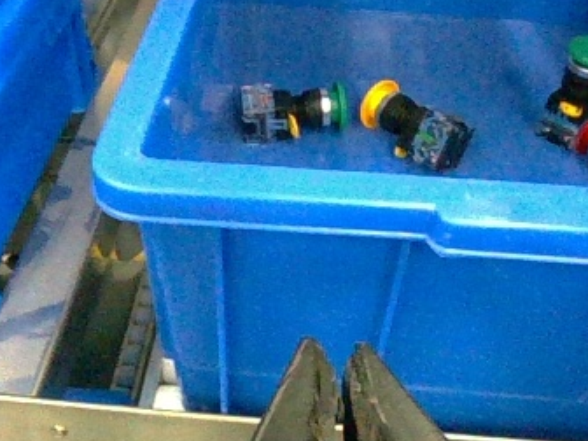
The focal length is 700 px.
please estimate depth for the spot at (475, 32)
About 0.678 metres.
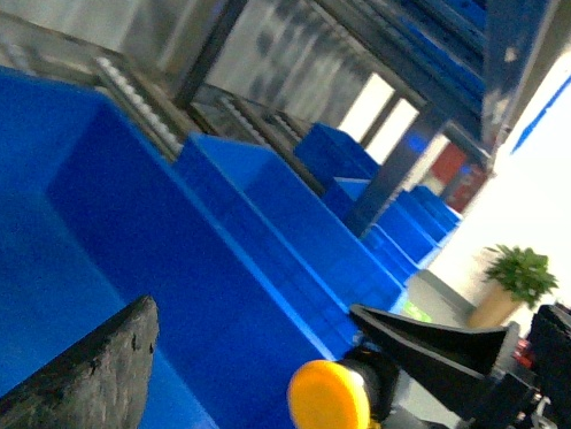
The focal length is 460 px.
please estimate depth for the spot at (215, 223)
About 0.549 metres.
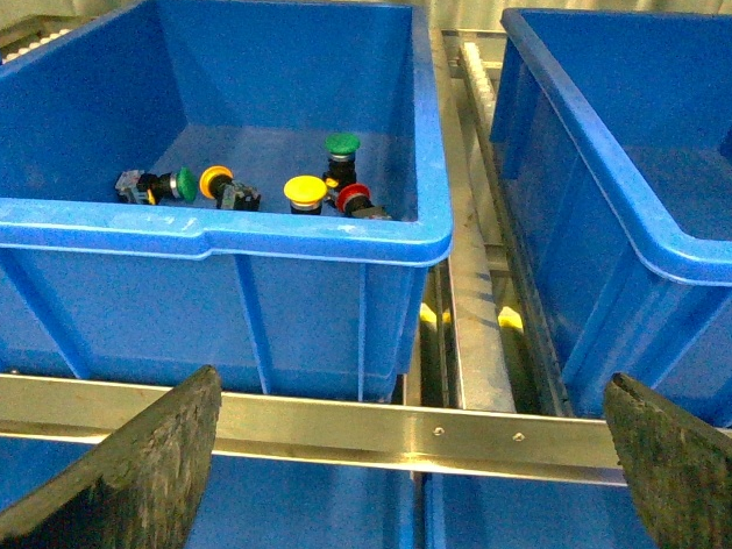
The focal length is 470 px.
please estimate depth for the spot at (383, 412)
About 0.301 metres.
